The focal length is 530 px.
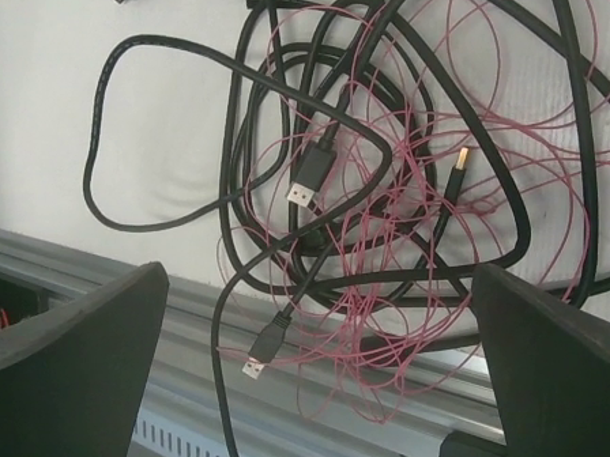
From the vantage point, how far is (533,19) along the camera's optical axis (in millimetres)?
246

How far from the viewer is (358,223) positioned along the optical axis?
32.3cm

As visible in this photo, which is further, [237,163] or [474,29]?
[237,163]

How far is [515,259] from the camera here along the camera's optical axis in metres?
0.262

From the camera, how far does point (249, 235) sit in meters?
0.382

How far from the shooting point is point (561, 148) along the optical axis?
0.865 feet

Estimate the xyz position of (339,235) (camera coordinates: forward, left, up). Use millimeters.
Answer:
(335, -22, -5)

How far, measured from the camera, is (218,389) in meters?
0.416

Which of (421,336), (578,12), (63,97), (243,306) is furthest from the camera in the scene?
(63,97)

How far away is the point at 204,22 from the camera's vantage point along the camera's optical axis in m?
0.378

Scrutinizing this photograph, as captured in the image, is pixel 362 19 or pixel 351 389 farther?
pixel 351 389

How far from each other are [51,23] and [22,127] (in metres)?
0.109

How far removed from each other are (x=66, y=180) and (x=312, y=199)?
274 millimetres

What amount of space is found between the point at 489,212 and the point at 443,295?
56 millimetres

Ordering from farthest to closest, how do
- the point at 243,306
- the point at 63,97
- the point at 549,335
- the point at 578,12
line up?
the point at 63,97 → the point at 243,306 → the point at 578,12 → the point at 549,335

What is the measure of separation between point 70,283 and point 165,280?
16.09 inches

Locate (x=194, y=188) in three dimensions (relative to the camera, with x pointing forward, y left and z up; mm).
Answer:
(409, 85, 31)

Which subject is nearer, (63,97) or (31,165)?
(63,97)

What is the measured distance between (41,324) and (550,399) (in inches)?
3.75

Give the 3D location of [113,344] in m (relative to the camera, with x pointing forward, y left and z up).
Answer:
(0.115, 0.041, -0.025)

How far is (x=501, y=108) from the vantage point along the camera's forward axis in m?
0.277

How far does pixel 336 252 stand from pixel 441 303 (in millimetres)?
73

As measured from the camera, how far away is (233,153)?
379mm
